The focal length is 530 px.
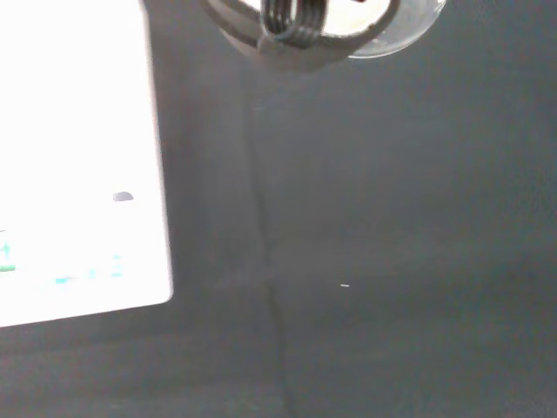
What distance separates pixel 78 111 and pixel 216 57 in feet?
0.377

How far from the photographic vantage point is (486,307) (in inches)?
14.07

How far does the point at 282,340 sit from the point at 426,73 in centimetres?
22.4

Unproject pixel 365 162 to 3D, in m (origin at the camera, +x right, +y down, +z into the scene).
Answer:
(0.062, -0.034, 0.386)

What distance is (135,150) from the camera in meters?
0.326

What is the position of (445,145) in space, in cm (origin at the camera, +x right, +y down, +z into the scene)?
(12.1, -4.7, 39.3)

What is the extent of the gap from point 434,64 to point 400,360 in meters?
0.218

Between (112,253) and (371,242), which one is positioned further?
(371,242)

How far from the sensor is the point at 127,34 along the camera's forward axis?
352 mm

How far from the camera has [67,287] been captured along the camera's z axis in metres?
0.324

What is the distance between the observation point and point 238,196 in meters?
0.366

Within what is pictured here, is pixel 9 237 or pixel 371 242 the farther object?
pixel 371 242

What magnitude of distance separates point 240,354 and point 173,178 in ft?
0.413

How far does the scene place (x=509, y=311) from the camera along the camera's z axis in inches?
14.09

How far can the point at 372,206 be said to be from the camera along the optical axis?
0.376 meters

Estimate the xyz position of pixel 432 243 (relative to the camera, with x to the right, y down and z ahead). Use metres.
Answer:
(0.105, 0.023, 0.370)

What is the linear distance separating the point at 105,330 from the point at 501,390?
25.3 cm

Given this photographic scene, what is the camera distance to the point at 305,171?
1.234 feet

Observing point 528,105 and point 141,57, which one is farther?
point 528,105

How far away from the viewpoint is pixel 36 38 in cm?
34.7

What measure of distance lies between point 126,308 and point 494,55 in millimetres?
324
